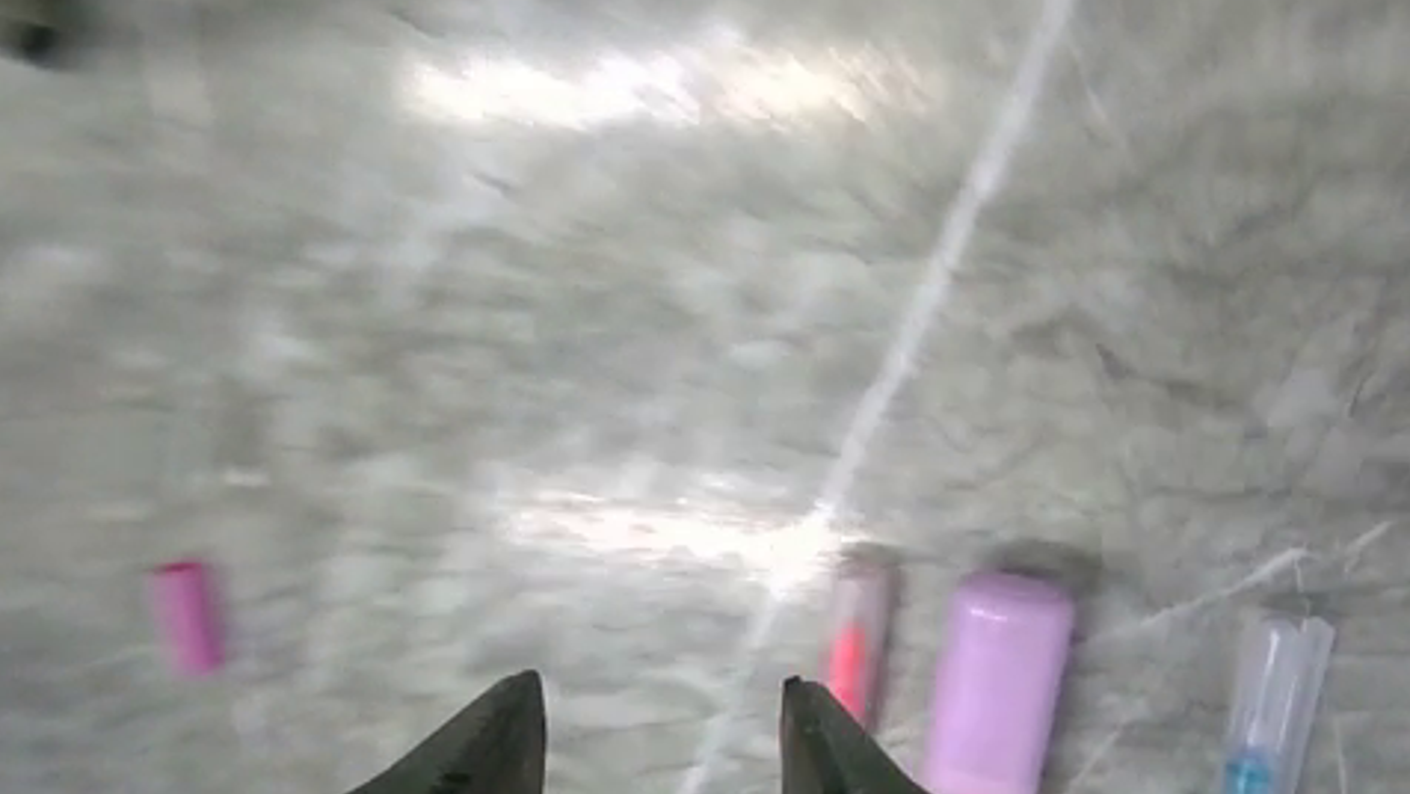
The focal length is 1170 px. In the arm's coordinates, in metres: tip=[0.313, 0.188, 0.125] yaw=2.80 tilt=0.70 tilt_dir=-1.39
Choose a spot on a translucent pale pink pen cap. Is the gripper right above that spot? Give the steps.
Translucent pale pink pen cap: at (1008, 629)
Spot straight below the gripper: (875, 519)
Offset right in the image ≈ 0.031 m
Offset up in the image ≈ -0.016 m
Image right, in the arm's axes = (cos(yaw), sin(yaw)) = (cos(2.80), sin(2.80)) = (-0.942, 0.335)
Image up, in the arm's axes = (-sin(yaw), cos(yaw)) = (-0.335, -0.942)
Move = offset right × image right + offset up × image up = 0.031 × (-0.942, 0.335) + (-0.016) × (-0.335, -0.942) = (-0.024, 0.025) m
Target = tip + move = (0.313, 0.188) + (-0.024, 0.025) = (0.289, 0.213) m
Length of the move = √((-0.024)² + 0.025²) = 0.035 m
Lined up (within 0.02 m)? 0.035 ≥ 0.02, so no
